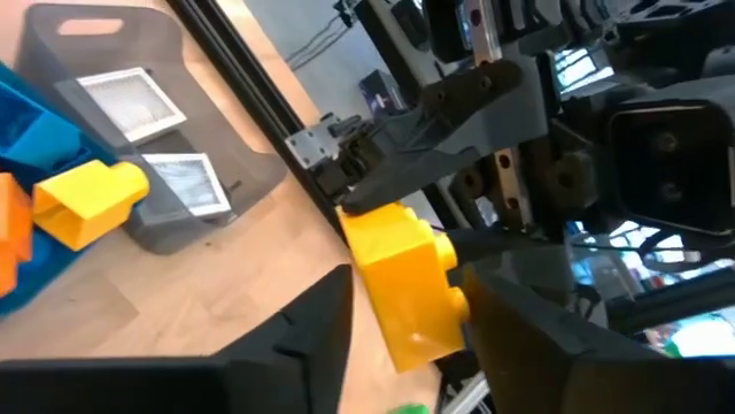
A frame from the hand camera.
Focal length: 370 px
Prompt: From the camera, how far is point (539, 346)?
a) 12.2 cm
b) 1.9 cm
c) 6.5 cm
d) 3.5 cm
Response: c

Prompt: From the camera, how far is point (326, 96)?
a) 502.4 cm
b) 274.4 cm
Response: b

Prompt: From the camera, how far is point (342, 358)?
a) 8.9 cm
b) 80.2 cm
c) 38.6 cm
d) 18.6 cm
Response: a

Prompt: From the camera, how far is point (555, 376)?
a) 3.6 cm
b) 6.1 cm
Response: b

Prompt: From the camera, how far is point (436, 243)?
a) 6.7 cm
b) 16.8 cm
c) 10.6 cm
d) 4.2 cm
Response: c

